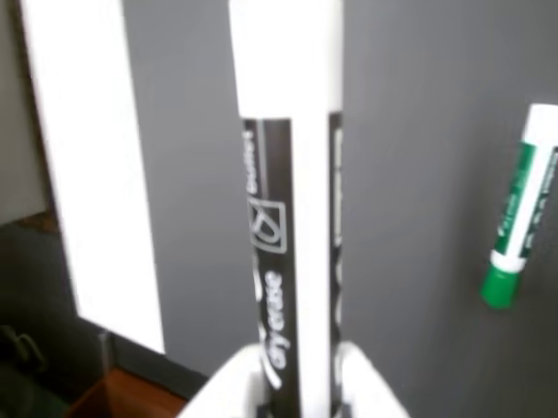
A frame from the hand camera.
Depth reading at the green-capped marker (cm)?
16.3 cm
What's the depth of the grey mat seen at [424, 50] in this frame (cm)?
18.4 cm
How far is the grey mat away from the green-capped marker seen at [525, 204] (cm)?
9.5 cm
Along its longest axis, how long is the green-capped marker (cm)?
10.9 cm
